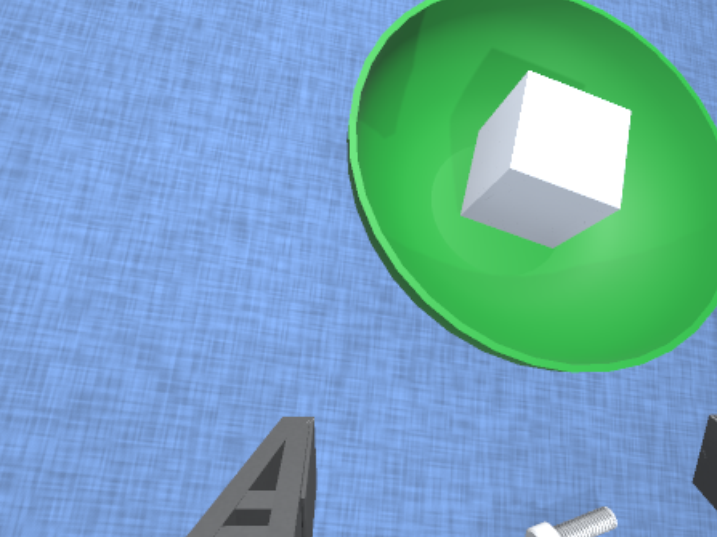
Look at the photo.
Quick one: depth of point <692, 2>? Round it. 37 cm
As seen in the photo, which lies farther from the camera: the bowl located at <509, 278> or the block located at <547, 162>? the bowl
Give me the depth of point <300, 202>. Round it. 26 cm
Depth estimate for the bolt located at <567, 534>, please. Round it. 23 cm
